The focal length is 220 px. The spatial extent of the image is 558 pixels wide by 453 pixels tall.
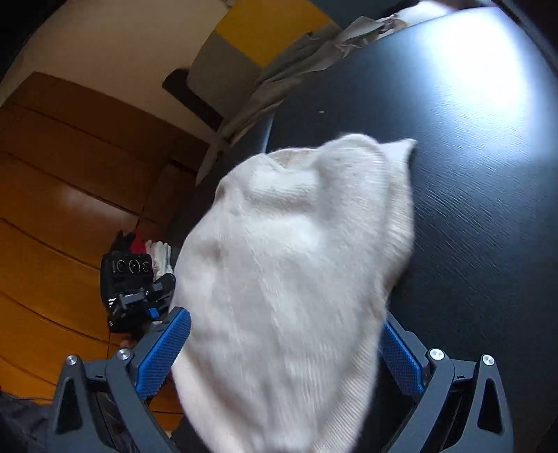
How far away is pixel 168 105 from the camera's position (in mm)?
1179

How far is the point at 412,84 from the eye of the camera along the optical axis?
5.59 inches

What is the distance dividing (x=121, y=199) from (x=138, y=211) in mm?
143

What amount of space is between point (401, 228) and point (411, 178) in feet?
0.154

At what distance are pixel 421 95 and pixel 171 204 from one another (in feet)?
4.568

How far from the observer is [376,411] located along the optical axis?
0.086 meters

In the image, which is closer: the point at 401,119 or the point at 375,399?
the point at 375,399

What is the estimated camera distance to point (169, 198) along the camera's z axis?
1251 mm

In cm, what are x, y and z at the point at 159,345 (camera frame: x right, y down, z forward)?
(-5.3, 4.6, 7.8)

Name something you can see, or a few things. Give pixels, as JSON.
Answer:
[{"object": "cream sweater", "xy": [289, 279]}]

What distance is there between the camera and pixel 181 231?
65.6cm

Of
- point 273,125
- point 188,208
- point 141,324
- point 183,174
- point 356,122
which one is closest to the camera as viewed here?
point 356,122

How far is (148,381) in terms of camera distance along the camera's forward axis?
61 mm

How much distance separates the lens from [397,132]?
0.146 meters

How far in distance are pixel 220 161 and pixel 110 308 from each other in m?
0.491

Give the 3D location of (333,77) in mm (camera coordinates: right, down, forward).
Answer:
(91, -270, 266)

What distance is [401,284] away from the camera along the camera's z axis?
111 mm

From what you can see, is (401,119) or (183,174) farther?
(183,174)
